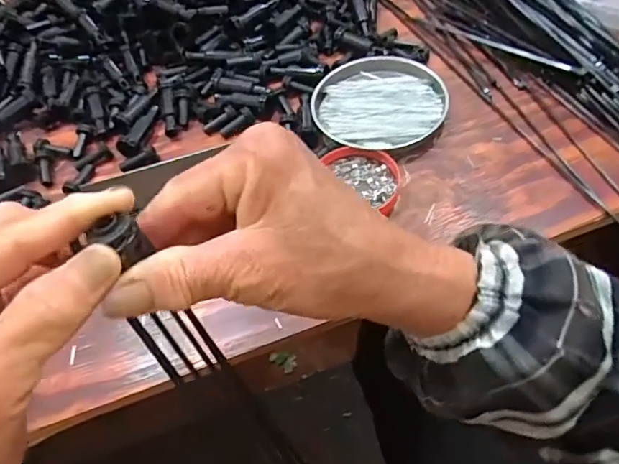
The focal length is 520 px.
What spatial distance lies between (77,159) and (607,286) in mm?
495

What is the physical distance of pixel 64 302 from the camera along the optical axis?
0.189 m

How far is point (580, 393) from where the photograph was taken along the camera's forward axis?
0.211m

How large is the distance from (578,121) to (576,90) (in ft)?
0.103

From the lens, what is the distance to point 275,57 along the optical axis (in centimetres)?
58.4

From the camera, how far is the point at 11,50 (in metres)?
0.623

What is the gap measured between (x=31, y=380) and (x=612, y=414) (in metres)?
0.240

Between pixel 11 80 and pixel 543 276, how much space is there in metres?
0.617

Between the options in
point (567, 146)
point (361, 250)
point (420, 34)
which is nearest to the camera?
point (361, 250)

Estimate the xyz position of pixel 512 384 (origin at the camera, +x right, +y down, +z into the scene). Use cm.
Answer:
(8.3, 6.2, 21.0)

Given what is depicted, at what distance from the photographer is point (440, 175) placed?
47.5 centimetres

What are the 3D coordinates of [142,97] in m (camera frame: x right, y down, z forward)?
(-0.184, -0.149, 0.576)

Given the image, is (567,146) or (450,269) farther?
(567,146)

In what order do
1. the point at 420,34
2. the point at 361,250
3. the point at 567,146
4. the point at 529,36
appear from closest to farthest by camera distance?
the point at 361,250 → the point at 567,146 → the point at 529,36 → the point at 420,34

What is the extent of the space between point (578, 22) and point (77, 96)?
0.551 metres

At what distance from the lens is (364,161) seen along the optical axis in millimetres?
487

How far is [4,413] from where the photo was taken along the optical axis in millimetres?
172

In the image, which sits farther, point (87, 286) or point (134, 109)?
point (134, 109)

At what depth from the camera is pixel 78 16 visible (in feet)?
2.070

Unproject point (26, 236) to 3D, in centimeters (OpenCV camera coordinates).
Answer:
(-10.3, 0.2, 19.4)

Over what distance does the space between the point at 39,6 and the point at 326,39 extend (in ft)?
1.237

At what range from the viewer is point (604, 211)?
0.428 m

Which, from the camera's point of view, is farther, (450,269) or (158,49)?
(158,49)
